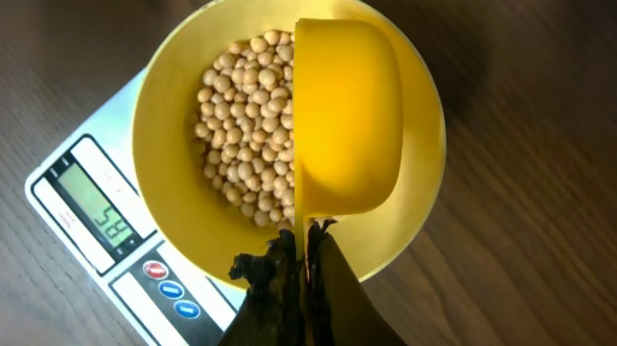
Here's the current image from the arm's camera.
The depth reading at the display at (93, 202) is 22.1 centimeters.
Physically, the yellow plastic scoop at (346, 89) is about 5.4 centimeters in length.
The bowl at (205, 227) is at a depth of 16.8 centimeters.
